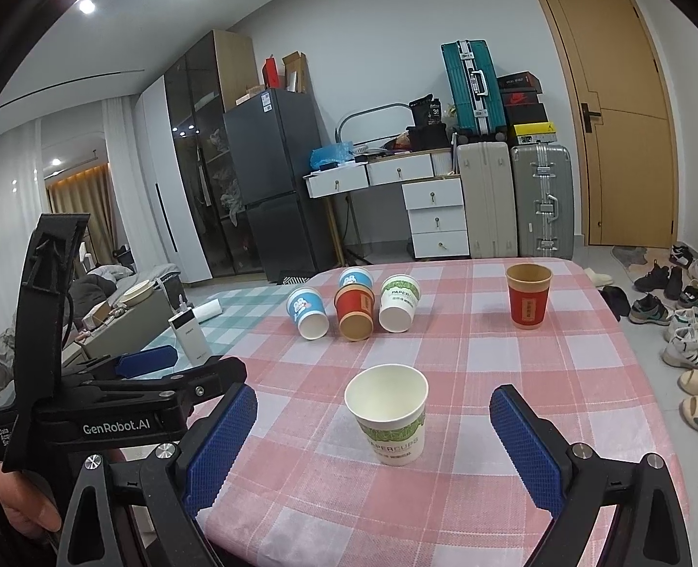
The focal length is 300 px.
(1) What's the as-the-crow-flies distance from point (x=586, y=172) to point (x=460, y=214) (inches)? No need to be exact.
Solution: ~46 inches
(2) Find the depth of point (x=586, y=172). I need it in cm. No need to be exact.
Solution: ~157 centimetres
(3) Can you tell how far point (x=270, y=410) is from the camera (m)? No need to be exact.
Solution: ~0.37 metres
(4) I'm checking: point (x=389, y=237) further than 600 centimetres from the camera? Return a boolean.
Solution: false
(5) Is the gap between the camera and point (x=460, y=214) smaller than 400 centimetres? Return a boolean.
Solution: true
